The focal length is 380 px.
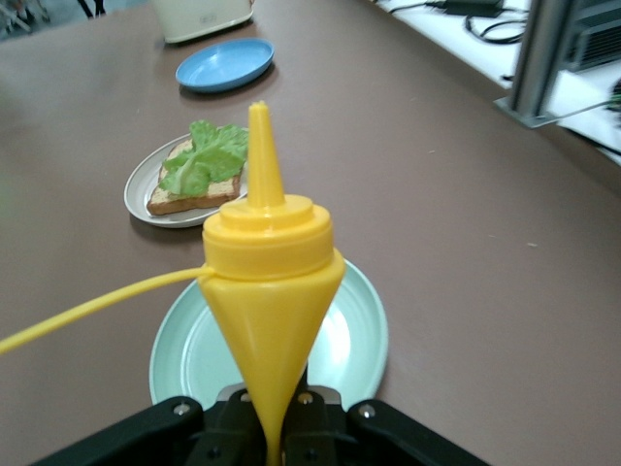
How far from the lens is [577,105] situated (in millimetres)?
495

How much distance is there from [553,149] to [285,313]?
464 millimetres

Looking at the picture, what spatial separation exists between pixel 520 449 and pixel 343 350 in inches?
5.38

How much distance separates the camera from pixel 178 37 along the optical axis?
914 millimetres

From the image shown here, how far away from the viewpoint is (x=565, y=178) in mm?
405

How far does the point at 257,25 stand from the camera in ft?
3.062

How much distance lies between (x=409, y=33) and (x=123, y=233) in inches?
25.37

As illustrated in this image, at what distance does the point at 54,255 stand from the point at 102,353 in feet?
0.608

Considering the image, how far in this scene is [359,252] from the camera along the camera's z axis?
1.262 feet

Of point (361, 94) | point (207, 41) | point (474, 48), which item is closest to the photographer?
point (361, 94)

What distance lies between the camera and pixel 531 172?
1.377 ft

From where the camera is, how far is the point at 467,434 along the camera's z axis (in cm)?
25.8

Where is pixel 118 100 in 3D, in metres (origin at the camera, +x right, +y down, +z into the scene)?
(-0.400, -0.276, 0.767)

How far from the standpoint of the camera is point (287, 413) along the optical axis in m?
0.110

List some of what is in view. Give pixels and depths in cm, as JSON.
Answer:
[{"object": "bottle", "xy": [271, 281], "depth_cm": 9.9}, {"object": "lettuce", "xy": [206, 156], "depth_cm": 47.8}, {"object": "mint green plate", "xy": [359, 340], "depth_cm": 30.9}]

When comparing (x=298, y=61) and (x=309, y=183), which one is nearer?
(x=309, y=183)

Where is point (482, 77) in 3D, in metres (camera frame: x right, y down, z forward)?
(0.263, -0.244, 0.578)

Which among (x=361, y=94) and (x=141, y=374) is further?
(x=361, y=94)
